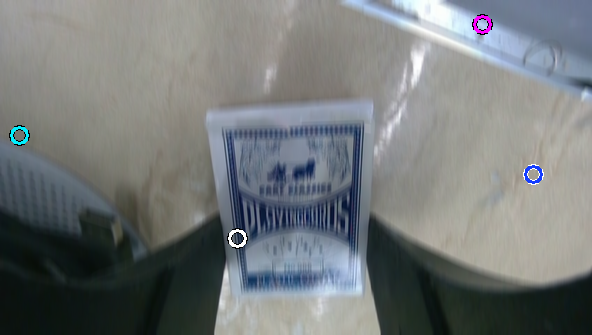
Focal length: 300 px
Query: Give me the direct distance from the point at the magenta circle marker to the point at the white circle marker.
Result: 14.0 cm
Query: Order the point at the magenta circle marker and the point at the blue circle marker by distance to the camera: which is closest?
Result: the point at the magenta circle marker
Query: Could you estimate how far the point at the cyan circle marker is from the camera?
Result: 13.5 cm
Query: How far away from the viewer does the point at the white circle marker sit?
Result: 13.4 cm
